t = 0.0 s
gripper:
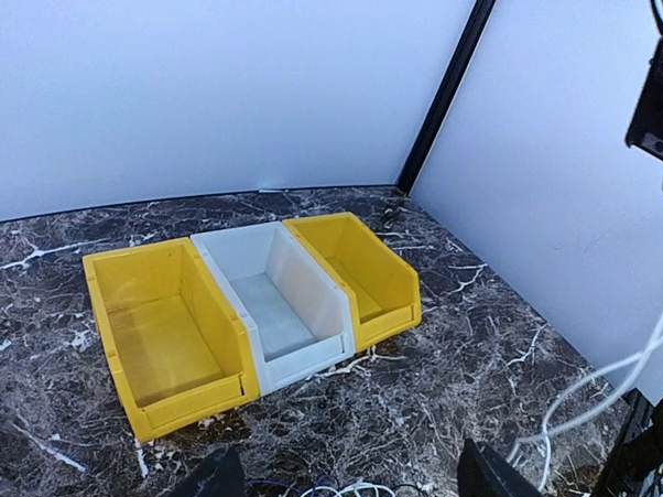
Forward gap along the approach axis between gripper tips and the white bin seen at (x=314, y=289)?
Estimated 312 millimetres.

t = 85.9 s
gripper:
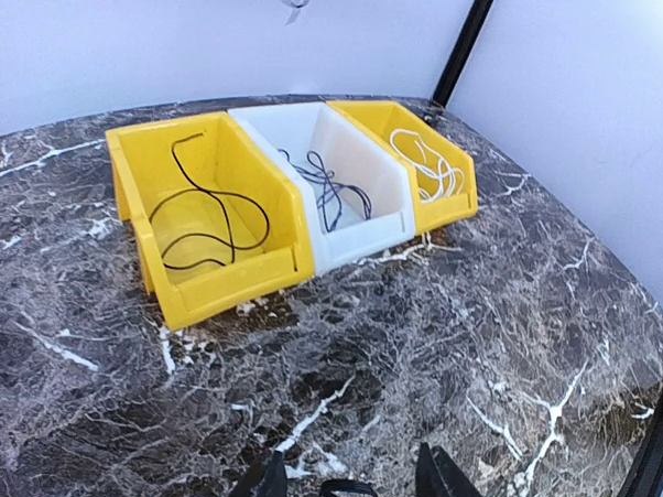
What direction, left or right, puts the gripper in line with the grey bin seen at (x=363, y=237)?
That's right.

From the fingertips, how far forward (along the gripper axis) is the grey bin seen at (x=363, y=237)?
Approx. 243 millimetres.

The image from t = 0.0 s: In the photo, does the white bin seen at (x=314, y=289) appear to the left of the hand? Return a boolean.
true

